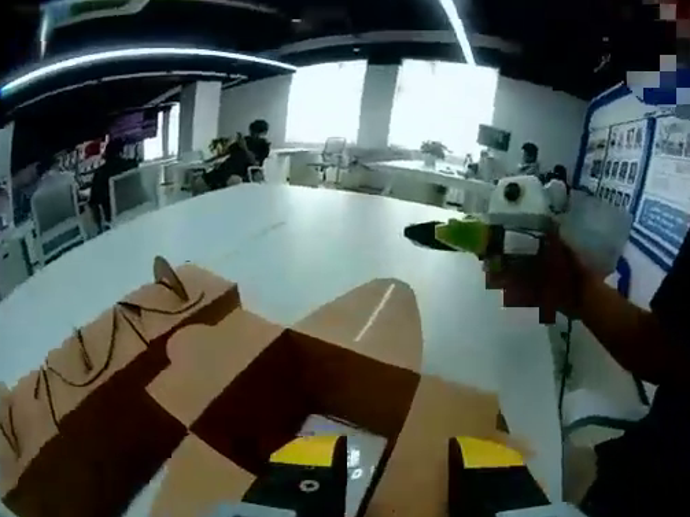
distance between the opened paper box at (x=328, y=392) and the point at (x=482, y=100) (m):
4.63
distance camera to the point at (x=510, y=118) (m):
3.40
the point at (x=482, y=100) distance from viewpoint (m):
3.53
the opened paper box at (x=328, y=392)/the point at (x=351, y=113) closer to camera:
opened paper box at (x=328, y=392)
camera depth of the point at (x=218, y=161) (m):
3.44
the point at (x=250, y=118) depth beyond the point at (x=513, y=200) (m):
4.88
